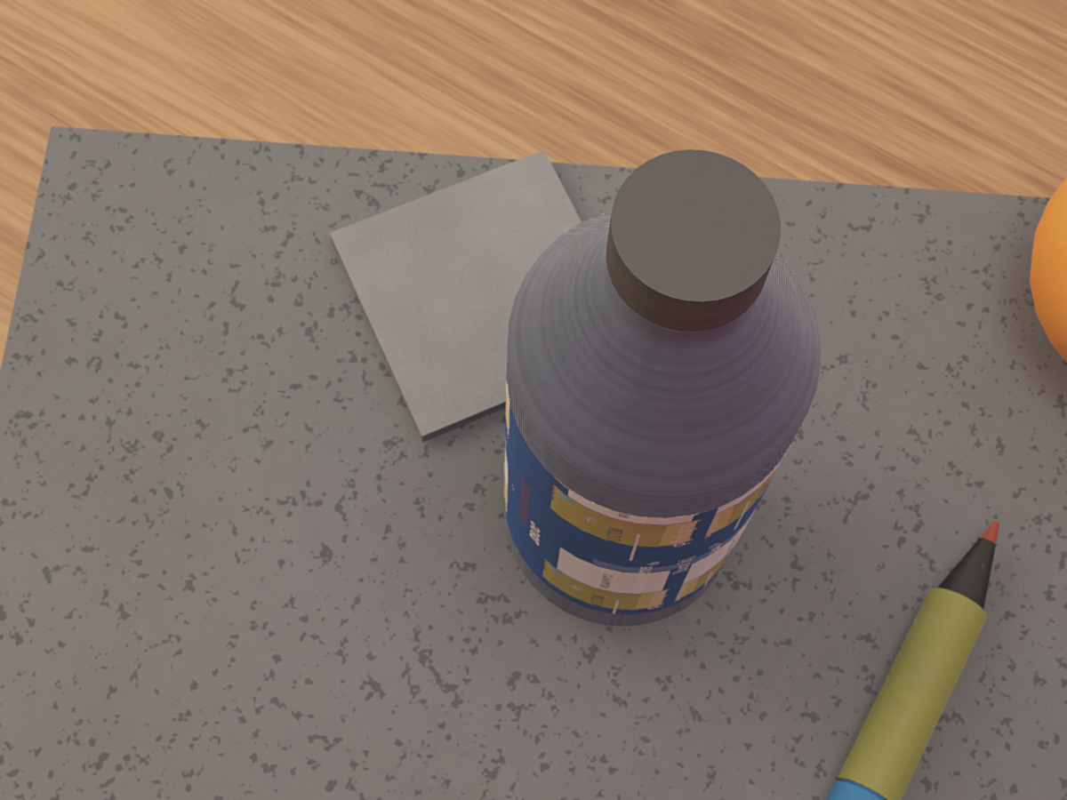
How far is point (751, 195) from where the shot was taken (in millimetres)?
272

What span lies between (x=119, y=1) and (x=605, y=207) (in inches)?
6.75

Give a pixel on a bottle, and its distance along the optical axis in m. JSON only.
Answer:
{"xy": [653, 389], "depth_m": 0.291}

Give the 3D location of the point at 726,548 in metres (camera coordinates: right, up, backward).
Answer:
(0.048, -0.037, -0.379)

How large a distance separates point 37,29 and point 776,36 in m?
0.236

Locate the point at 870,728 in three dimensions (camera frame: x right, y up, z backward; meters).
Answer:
(0.088, -0.086, -0.402)

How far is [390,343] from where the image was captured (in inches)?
17.54

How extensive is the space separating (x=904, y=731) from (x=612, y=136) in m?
0.200

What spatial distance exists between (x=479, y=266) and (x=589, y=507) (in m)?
0.144

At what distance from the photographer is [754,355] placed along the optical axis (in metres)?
0.293

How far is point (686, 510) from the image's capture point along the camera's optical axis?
321 mm

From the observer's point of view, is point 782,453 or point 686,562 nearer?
point 782,453

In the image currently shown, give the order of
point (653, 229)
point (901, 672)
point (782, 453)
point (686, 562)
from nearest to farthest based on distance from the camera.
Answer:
point (653, 229), point (782, 453), point (686, 562), point (901, 672)

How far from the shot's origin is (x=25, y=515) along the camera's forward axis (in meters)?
0.430

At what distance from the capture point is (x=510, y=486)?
381mm

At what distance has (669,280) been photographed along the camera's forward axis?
0.265 m

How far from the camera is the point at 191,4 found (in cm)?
49.3

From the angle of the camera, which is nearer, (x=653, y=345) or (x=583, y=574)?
(x=653, y=345)
